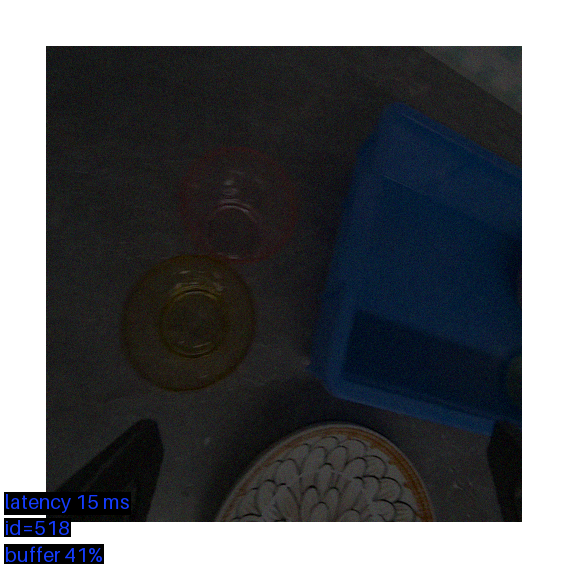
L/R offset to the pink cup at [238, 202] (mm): left 81
